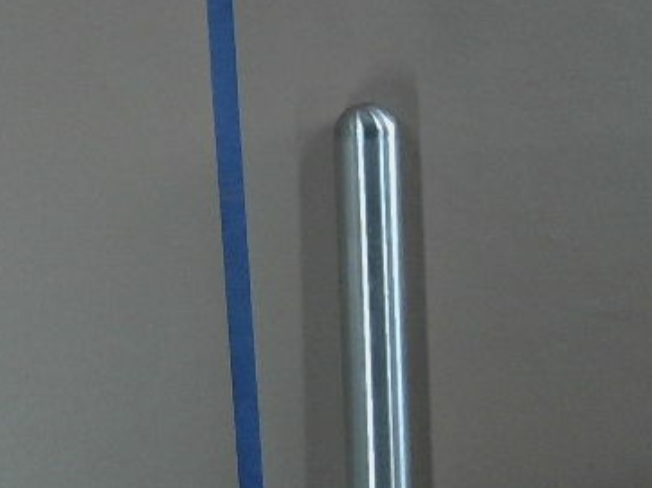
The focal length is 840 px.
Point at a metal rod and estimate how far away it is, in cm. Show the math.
Pixel: (371, 280)
Edge pixels: (344, 336), (403, 334)
Size in pixels = √((403 − 344)² + (336 − 334)²) = 59 px
True size ≈ 2.3 cm
Distance from the camera = focal length × true size / size in pixels = 840 × 2.3 / 59 = 32.7 cm
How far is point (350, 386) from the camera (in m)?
0.33
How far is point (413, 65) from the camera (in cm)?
32.0
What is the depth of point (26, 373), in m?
0.33
